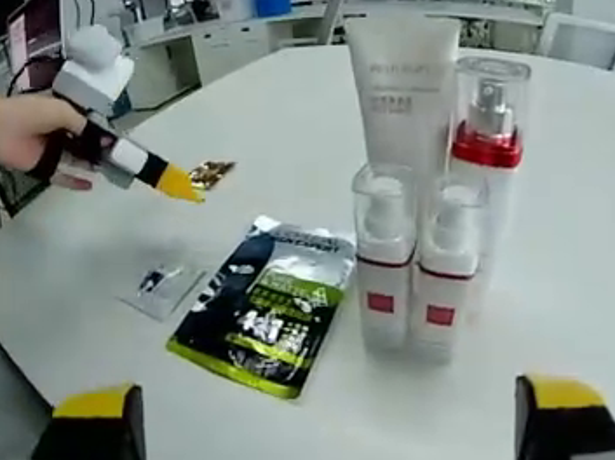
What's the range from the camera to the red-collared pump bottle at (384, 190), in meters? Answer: around 0.161 m
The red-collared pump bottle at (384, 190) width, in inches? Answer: around 1.0 in
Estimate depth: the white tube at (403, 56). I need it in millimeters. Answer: around 172 mm
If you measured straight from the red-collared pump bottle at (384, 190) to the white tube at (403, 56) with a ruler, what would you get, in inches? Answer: around 2.9 in
